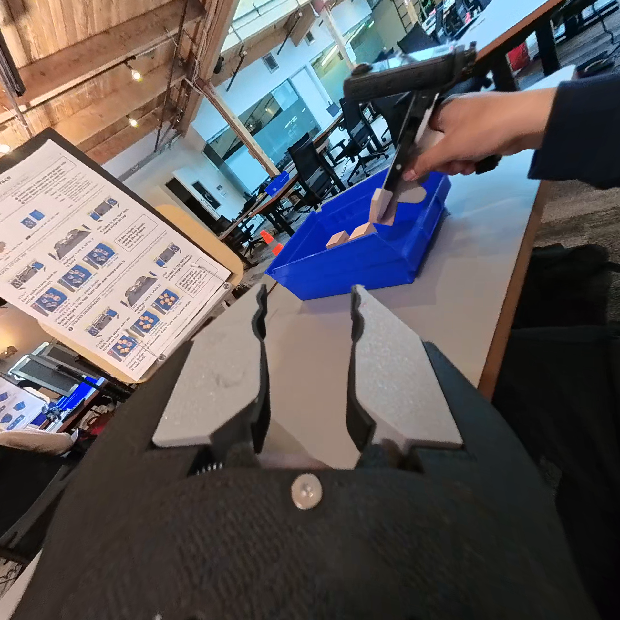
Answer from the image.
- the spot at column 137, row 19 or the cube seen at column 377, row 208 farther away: The spot at column 137, row 19.
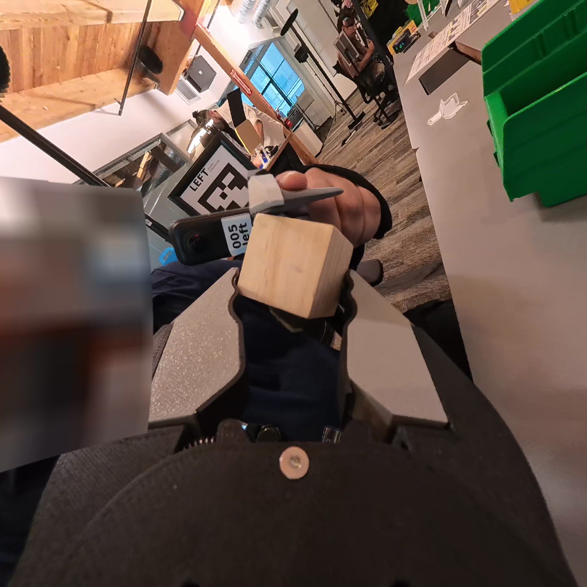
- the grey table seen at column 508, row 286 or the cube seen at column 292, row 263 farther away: The grey table.
